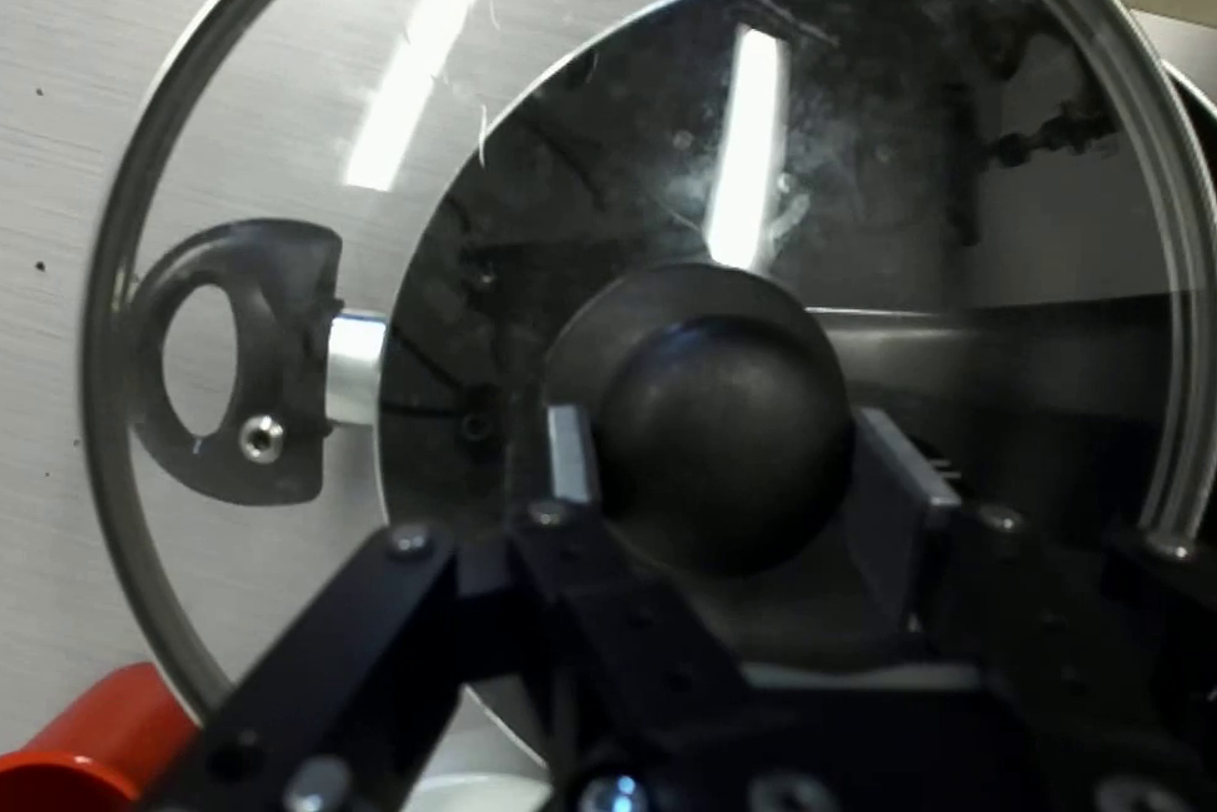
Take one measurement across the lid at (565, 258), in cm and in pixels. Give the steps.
Physical size ≈ 24.9 cm
Opposite edges: (84, 345), (1195, 146)
Size in the image = √((1195 - 84)² + (345 - 146)²) = 1129 px
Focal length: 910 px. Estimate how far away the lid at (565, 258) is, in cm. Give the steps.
Distance from the camera = focal length × physical size / size in the image = 910 × 24.9 / 1129 = 20.1 cm
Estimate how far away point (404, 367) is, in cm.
20.6
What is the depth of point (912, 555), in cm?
13.8
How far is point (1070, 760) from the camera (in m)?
0.076
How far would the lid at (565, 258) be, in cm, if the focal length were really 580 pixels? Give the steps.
Distance from the camera = focal length × physical size / size in the image = 580 × 24.9 / 1129 = 12.8 cm
